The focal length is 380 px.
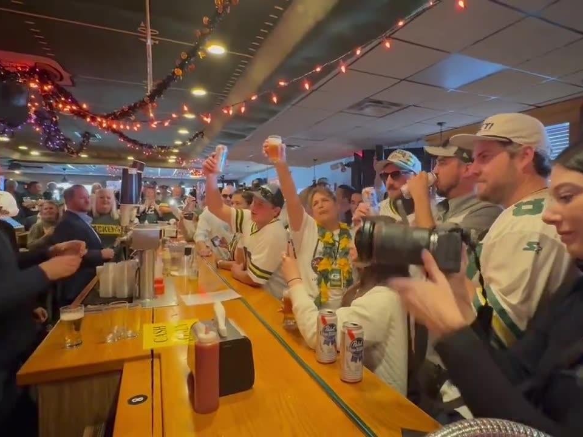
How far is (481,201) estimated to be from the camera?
1.57 meters

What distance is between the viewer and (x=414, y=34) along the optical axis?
8.38ft

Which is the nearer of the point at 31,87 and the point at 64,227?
the point at 64,227

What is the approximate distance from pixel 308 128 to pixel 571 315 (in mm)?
5311

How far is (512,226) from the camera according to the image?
1091 millimetres

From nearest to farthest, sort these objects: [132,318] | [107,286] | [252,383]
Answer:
[252,383] → [132,318] → [107,286]

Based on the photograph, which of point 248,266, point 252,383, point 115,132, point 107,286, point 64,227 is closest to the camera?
point 252,383

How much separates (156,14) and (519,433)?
303 centimetres

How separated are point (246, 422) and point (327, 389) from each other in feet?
0.77

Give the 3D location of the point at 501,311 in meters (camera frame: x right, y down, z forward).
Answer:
(0.59, 0.26, 1.02)

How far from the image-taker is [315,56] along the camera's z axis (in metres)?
3.05

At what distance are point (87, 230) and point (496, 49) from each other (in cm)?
338

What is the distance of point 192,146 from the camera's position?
836 cm

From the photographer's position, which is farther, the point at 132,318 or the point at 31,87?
the point at 31,87

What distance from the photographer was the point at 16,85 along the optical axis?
2061mm

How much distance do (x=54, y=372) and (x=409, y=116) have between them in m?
4.65

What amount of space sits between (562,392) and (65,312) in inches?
56.8

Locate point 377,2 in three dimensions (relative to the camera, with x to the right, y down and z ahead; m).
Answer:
(0.52, -1.29, 2.23)

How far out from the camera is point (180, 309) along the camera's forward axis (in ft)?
5.59

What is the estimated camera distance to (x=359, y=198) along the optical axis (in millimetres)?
4457

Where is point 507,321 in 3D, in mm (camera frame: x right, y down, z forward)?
(603, 287, 1014)

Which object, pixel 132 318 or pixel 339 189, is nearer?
pixel 132 318

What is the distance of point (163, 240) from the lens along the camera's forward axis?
111 inches
